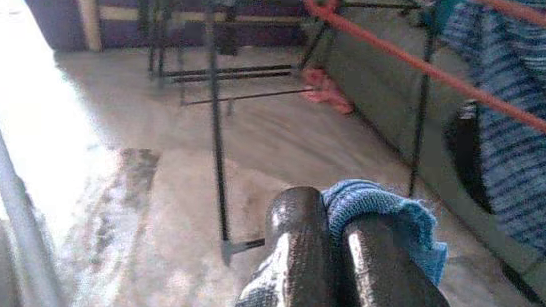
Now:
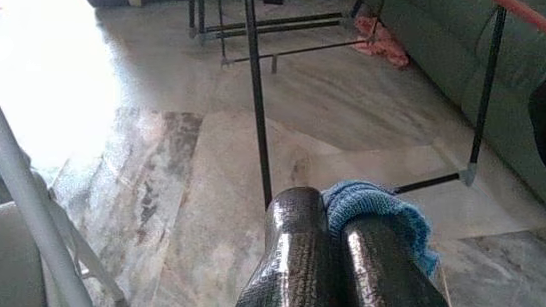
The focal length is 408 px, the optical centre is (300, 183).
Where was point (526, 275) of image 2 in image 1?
[460, 295]
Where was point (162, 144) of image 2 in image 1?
[119, 178]
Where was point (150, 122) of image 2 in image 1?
[107, 158]
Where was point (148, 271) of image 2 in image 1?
[101, 300]
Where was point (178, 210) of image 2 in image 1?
[134, 240]
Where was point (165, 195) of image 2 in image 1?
[121, 226]
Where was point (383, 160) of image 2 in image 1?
hidden
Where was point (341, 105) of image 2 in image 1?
[292, 146]
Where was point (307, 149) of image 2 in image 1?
[260, 184]
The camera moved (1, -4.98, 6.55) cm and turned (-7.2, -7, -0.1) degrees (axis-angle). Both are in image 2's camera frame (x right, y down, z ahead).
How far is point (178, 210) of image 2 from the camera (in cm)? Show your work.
In image 1: (134, 240)
Lens distortion: small
With the camera's turn undone = (134, 240) rotated by (7.2, 7, 0.1) degrees = (191, 187)
Parallax in y = 187 - 210 = -23 px
Pixels from centre = 187 - 183 = 4 px
Depth = (focal length * move down - pixels from centre * move ahead) / parallax = (408 * (-4.98) - 4 * 6.55) / (-23) = (-2031.84 - 26.2) / (-23) = -2058.04 / (-23) = 89.5 cm
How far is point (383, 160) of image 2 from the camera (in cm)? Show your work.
In image 1: hidden, so can't triangulate
Estimated depth: about 104.9 cm
